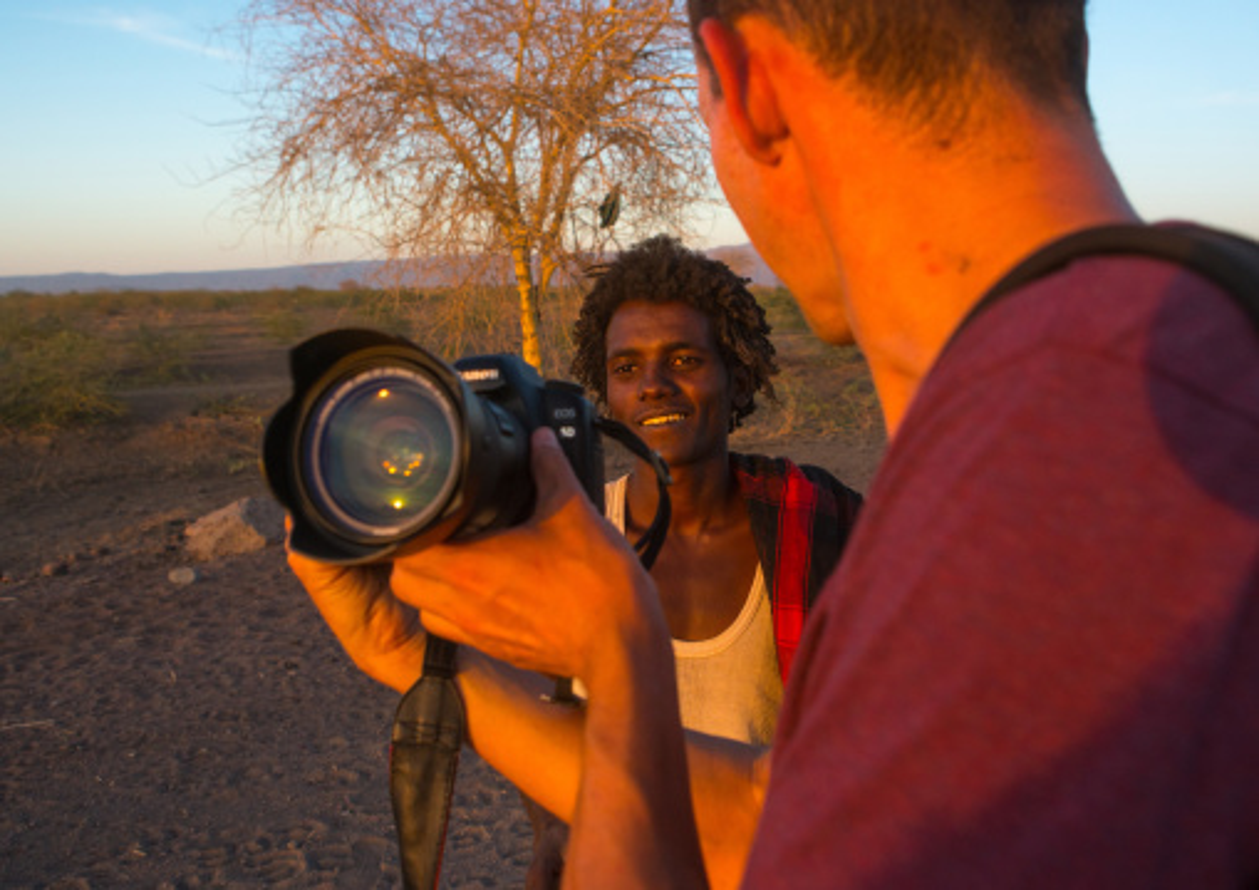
the camera lens width (real) (meters): 0.085
point-to-point distance the dslr camera near (415,445)–the camera lens near (382,452) (meters): 0.018
range to the camera lens (meters): 0.755
